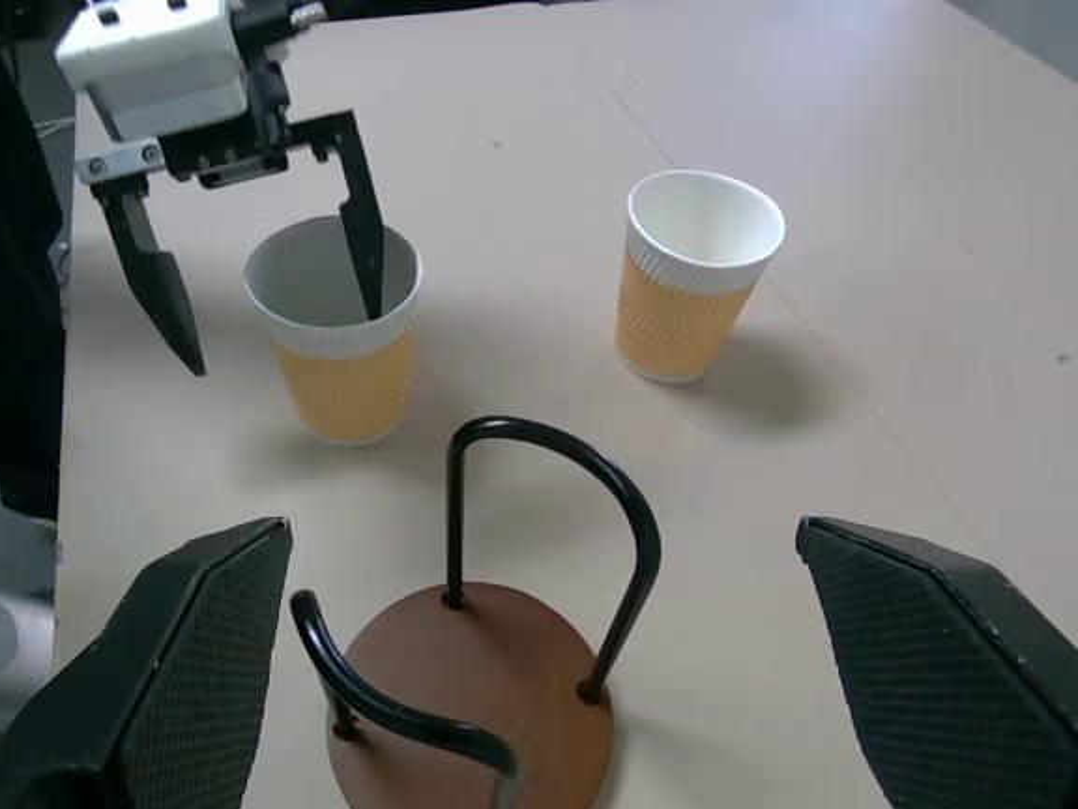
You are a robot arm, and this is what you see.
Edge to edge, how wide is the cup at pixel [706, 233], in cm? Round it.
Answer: Something like 6 cm.
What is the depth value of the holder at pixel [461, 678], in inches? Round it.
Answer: About 11 in from the camera.
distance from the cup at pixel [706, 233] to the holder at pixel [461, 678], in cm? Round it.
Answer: My estimate is 24 cm.
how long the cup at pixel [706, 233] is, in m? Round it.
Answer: 0.10 m or so.
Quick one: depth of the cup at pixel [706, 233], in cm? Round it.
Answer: The camera is 36 cm from the cup at pixel [706, 233].
